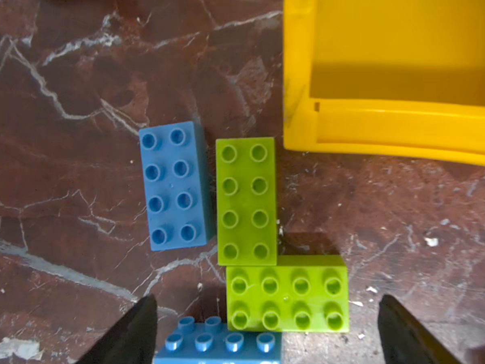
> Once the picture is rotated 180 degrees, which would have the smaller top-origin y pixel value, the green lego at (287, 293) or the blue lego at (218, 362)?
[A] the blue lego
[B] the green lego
A
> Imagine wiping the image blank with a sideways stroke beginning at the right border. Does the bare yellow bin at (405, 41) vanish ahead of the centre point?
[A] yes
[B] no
A
